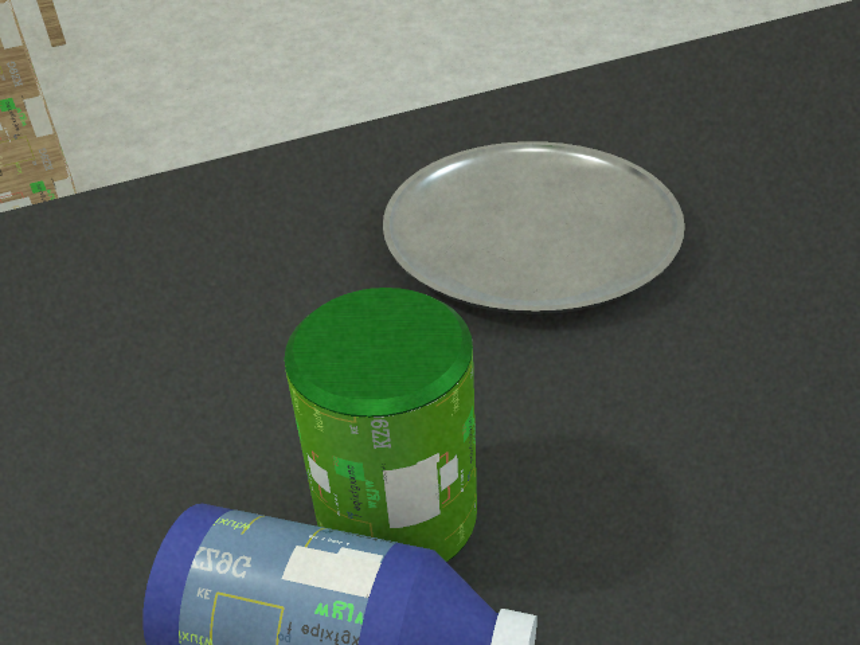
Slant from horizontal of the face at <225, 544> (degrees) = 1
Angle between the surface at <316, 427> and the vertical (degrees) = 0
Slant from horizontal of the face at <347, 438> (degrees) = 90
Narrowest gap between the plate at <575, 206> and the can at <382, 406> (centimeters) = 10
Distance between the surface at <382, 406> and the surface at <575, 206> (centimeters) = 32
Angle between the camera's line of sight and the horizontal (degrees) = 40
